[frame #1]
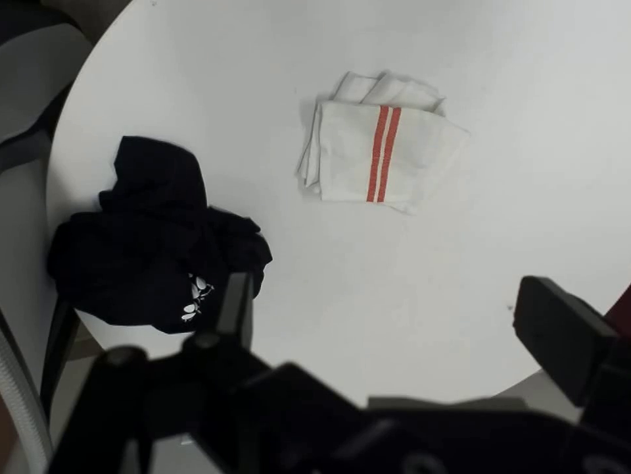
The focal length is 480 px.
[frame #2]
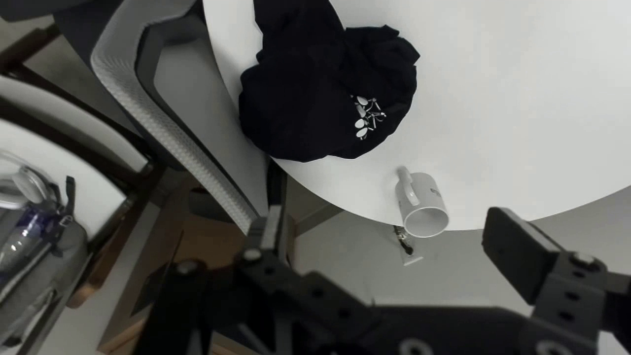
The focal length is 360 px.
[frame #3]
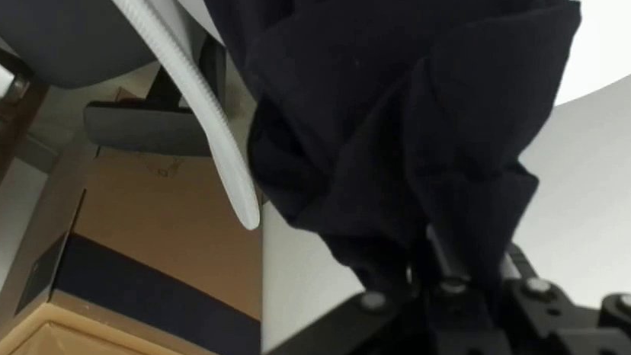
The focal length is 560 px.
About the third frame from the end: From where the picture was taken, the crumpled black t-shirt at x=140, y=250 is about 588 millimeters away.
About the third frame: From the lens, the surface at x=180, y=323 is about 1303 millimeters away.
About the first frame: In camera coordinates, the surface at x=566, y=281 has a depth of 808 millimeters.
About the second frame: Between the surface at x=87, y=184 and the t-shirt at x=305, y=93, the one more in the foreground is the t-shirt at x=305, y=93.
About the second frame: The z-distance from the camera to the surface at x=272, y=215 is 146 millimeters.
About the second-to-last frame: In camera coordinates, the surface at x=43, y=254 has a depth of 1054 millimeters.
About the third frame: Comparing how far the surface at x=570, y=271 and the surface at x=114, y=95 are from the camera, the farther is the surface at x=114, y=95.
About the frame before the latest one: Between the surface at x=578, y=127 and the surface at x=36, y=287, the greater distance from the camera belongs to the surface at x=36, y=287.
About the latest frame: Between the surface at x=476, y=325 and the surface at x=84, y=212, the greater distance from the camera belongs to the surface at x=84, y=212.
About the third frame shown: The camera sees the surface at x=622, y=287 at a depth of 908 millimeters.
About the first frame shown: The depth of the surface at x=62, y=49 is 691 millimeters.
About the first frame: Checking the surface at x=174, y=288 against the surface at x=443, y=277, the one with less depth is the surface at x=174, y=288.
